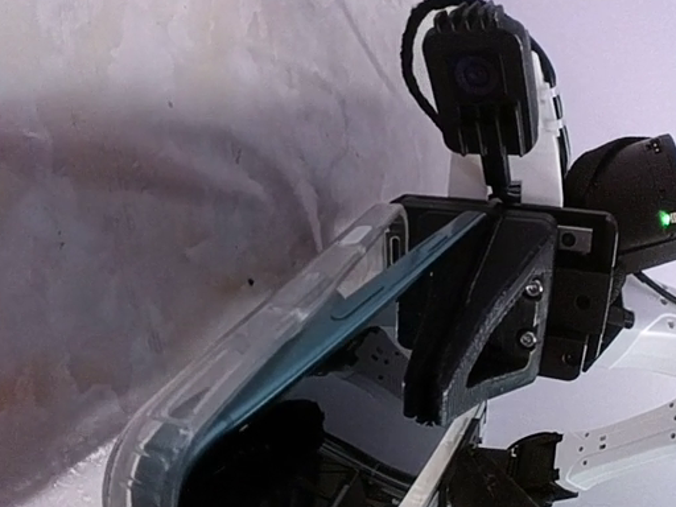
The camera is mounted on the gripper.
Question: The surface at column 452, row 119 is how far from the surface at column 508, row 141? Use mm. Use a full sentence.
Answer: The straight-line distance between the surface at column 508, row 141 and the surface at column 452, row 119 is 22 millimeters.

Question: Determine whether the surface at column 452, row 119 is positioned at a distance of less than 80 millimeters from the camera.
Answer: No

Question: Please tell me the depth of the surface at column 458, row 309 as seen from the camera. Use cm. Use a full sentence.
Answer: The camera sees the surface at column 458, row 309 at a depth of 13.5 centimeters.

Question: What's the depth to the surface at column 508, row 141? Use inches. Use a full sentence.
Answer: From the lens, the surface at column 508, row 141 is about 6.0 inches away.

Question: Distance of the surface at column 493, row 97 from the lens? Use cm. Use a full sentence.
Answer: Measured from the camera, the surface at column 493, row 97 is 14.6 centimeters away.

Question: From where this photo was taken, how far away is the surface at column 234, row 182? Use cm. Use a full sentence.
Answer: Looking through the camera, the surface at column 234, row 182 is about 16.5 centimeters away.

